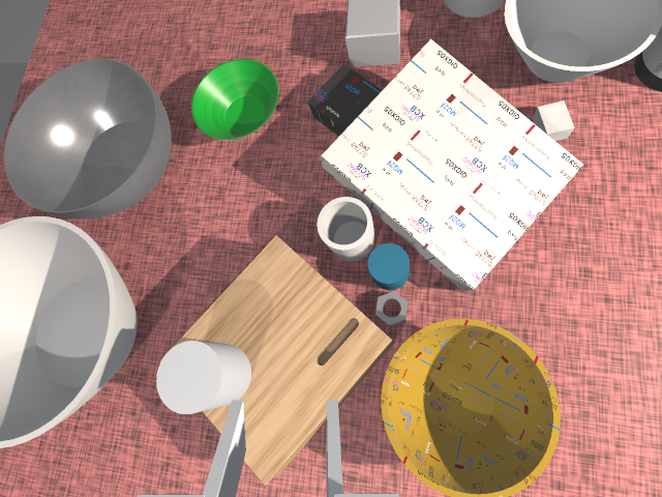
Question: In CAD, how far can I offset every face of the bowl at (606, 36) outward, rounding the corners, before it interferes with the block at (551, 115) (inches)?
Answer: 0.7 inches

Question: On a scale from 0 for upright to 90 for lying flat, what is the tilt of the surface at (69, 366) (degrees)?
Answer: 90 deg

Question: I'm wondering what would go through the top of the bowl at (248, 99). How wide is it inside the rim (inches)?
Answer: 3.5 inches

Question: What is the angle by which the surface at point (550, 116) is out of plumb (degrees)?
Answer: 90 deg

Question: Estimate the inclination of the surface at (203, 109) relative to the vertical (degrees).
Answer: 38 deg

